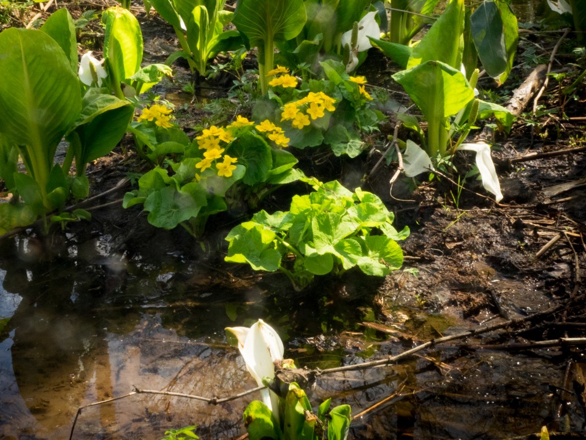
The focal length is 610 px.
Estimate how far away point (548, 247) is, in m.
2.056
